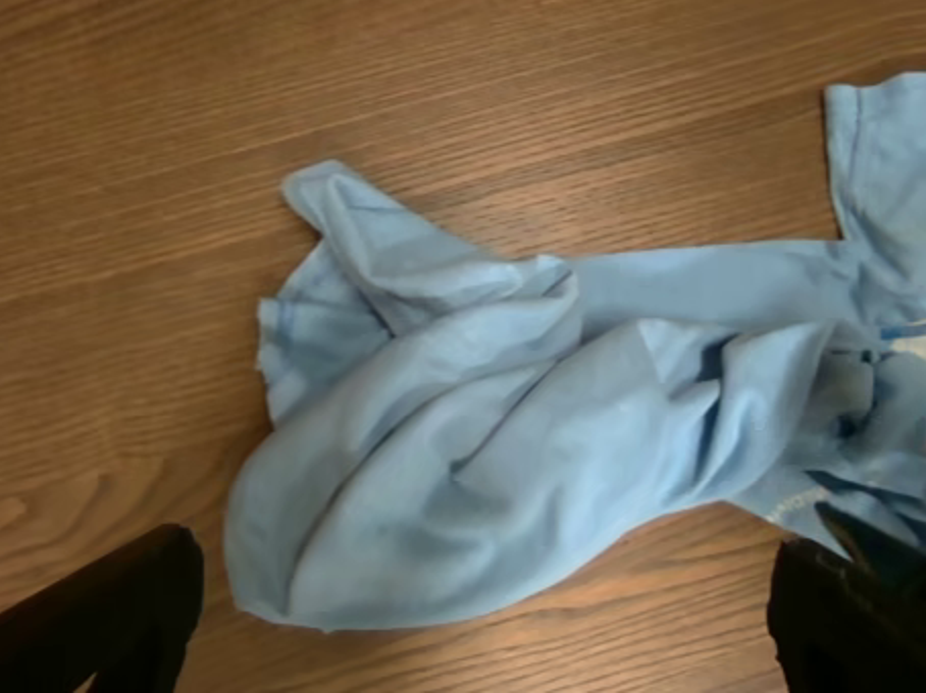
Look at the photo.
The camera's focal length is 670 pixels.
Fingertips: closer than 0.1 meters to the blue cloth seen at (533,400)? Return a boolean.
False
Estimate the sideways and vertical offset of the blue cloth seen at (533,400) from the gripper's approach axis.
0.019 meters to the right and 0.091 meters down
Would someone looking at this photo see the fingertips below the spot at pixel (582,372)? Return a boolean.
True
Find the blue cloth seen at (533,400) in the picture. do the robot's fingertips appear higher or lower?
Lower
